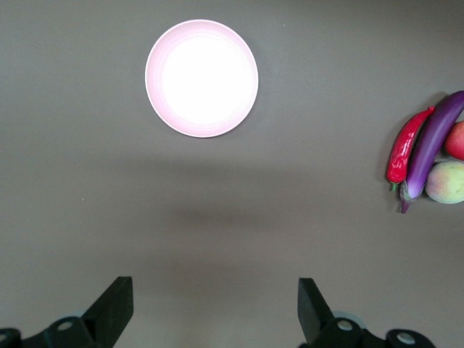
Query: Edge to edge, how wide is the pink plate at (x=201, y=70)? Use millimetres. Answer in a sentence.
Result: In reality, the pink plate at (x=201, y=70) is 197 mm wide.
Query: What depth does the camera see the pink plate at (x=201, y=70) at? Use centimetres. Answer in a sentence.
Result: From the lens, the pink plate at (x=201, y=70) is about 50.3 cm away.
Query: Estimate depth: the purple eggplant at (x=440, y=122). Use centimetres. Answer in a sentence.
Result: From the lens, the purple eggplant at (x=440, y=122) is about 51.3 cm away.
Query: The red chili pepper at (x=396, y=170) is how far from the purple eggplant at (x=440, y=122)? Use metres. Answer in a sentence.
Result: A straight line from the purple eggplant at (x=440, y=122) to the red chili pepper at (x=396, y=170) would be 0.112 m long.
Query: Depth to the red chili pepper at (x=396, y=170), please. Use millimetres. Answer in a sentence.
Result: In this image, the depth of the red chili pepper at (x=396, y=170) is roughly 544 mm.
